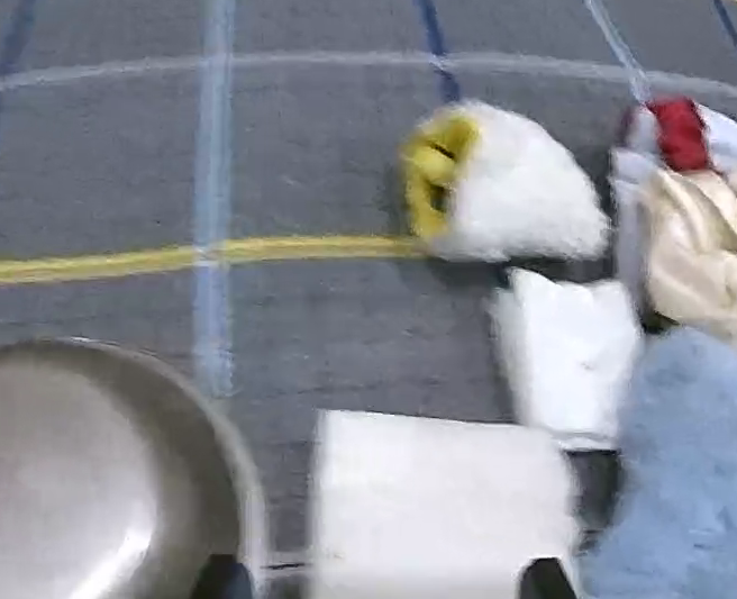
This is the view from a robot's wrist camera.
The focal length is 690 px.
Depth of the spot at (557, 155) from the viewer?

Around 23.0 cm.

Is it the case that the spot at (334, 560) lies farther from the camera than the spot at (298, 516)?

No.

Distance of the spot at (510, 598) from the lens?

Around 16.5 cm.

